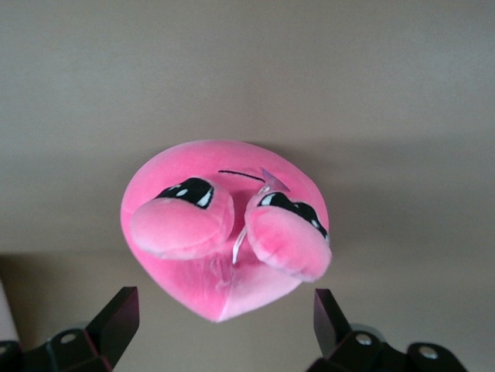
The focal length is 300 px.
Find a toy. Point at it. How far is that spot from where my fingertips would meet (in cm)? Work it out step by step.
Where the fingertips would meet: pixel (229, 296), depth ≈ 16.4 cm
Toy: pixel (224, 221), depth ≈ 16.2 cm
Ahead = object depth - fingertip depth = 16.2 - 16.4 = -0.2 cm
Right of the fingertips ≈ -0.3 cm
Down from the fingertips ≈ -4.1 cm
Straight-line distance = √(ahead² + right² + down²) = √((-0.2)² + (-0.3)² + (-4.1)²) = 4.1 cm
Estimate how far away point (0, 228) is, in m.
0.35
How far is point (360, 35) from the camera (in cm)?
29.3
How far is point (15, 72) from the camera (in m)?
0.31
